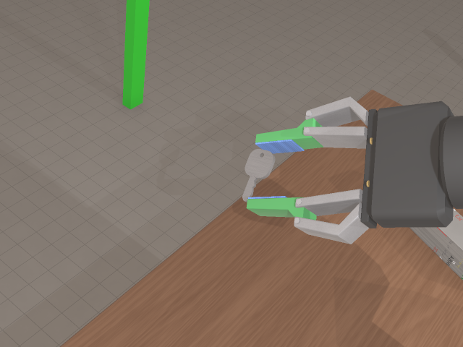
[request] Between the key at pixel 257,169 and pixel 189,6, which is further from where the shot was taken? Reply in plain English.
[reply] Of the two, pixel 189,6 and the key at pixel 257,169, the farther is pixel 189,6.
[request] Is pixel 189,143 at a shallower depth than pixel 418,236?
[reply] no
[request] From the camera's point of view, how much farther is pixel 283,95 than pixel 419,207? Reply in plain English.
[reply] Behind pixel 419,207, at a greater camera distance, sits pixel 283,95, by 167 cm.
[request] From this vantage point, how far off is pixel 445,56? Reply in plain English.
[reply] Pixel 445,56 has a depth from the camera of 247 cm.
[request] Give the depth of pixel 342,215 relative to the camera. Reply in plain English.
[reply] The depth of pixel 342,215 is 80 cm.
[request] Please determine how far apart the key at pixel 257,169 and pixel 283,95 are. Reply in plain English.
[reply] The real-world distance between the key at pixel 257,169 and pixel 283,95 is approximately 160 cm.
[request] What distance is there between pixel 418,236 and pixel 189,143? Reply in plain English.
[reply] Pixel 418,236 and pixel 189,143 sit about 110 cm from each other.
[request] Judging from the image, how far is pixel 342,215 from pixel 189,6? Reply in plain English.
[reply] From pixel 342,215 to pixel 189,6 it is 183 cm.
